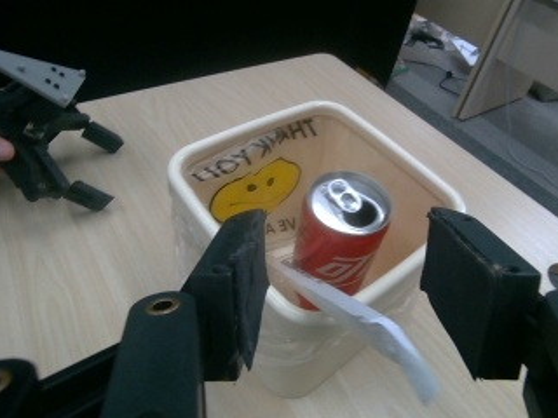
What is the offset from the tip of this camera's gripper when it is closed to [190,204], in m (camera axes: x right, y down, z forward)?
(-0.069, -0.011, 0.115)

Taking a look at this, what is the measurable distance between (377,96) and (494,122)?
1.479m

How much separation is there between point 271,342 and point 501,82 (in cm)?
195.6

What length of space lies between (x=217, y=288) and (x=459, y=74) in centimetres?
238.0

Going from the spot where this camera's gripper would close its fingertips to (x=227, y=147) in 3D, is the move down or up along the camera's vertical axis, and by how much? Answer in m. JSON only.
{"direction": "up", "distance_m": 0.053}

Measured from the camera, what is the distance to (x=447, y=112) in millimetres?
1794

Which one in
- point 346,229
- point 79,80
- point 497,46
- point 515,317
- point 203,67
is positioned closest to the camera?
point 515,317

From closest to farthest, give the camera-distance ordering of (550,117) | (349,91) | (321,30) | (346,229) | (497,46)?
(346,229) → (349,91) → (321,30) → (497,46) → (550,117)

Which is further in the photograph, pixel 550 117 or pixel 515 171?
pixel 550 117

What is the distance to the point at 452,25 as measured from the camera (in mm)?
1655

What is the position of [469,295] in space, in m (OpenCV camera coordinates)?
(0.039, 0.018, 0.075)

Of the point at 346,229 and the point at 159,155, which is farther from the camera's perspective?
the point at 159,155

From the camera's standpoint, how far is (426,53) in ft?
7.206

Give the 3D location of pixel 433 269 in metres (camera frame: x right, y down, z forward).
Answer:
(0.039, 0.015, 0.092)

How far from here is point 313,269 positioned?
246 mm

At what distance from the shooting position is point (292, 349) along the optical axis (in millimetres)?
201

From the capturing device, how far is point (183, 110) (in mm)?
545

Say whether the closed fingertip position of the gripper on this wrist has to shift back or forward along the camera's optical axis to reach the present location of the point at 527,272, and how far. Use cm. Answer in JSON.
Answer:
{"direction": "back", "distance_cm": 4.6}

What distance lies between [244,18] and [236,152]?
34.19 inches

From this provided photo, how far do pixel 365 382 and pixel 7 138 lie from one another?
37.7 cm

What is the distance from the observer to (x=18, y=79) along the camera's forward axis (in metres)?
0.337

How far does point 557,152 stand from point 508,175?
1.217 feet

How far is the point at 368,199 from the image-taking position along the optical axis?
23.6cm

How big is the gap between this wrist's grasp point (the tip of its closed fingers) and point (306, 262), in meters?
0.139

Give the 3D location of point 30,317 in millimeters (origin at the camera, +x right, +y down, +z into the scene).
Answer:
(-206, 91, 331)

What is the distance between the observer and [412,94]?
1.873m

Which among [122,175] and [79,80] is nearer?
[79,80]
